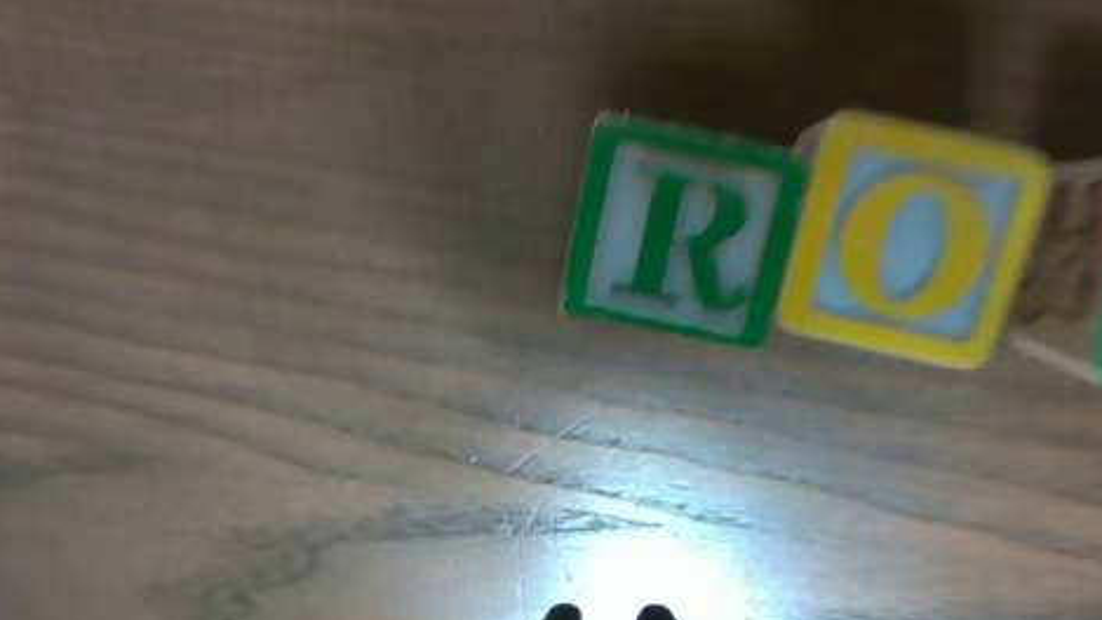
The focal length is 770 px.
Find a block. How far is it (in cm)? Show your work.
Pixel: (684, 219)
Edges: (580, 210), (787, 251)
Apparent size = sqrt((787 - 580)^2 + (251 - 210)^2) = 211 px
Physical size ≈ 2.9 cm
Distance = focal length * physical size / apparent size = 770 * 2.9 / 211 = 10.6 cm
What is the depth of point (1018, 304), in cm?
12.6
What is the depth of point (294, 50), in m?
0.133
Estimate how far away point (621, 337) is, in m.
0.140
